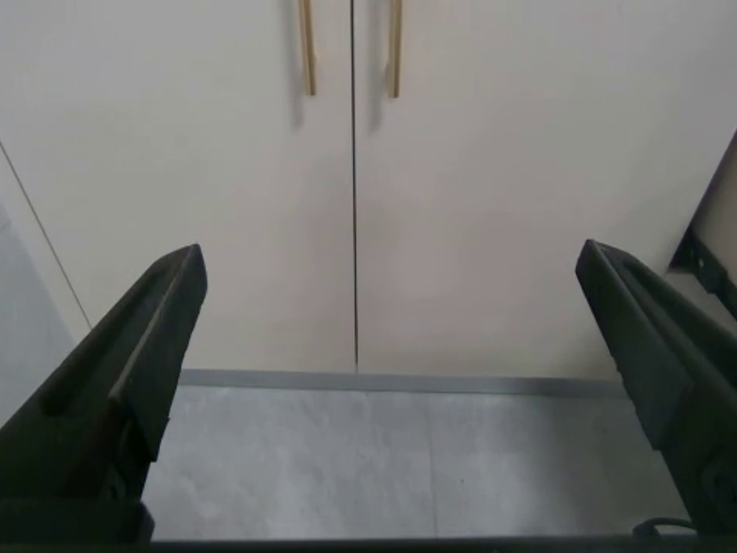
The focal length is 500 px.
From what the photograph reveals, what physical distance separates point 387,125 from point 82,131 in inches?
13.54

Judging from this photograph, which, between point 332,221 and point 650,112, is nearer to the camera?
point 650,112

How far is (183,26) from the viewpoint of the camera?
0.489m

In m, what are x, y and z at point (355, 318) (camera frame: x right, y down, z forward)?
(-0.020, 0.064, 0.750)

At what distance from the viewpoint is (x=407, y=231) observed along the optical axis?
2.120 feet

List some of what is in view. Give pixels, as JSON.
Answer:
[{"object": "grey plinth", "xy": [376, 380]}]

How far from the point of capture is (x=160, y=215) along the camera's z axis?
24.84 inches

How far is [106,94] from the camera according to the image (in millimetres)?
533

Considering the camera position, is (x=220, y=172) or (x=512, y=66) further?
(x=220, y=172)

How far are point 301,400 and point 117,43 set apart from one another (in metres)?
0.646

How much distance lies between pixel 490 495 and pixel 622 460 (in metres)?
0.239

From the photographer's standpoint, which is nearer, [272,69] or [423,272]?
[272,69]

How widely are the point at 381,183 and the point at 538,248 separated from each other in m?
0.225

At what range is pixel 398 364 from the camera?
817mm

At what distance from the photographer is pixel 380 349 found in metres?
0.793

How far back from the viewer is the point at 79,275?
694mm

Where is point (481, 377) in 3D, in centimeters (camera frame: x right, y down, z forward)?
(20.4, 18.2, 91.0)

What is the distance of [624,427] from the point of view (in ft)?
2.908
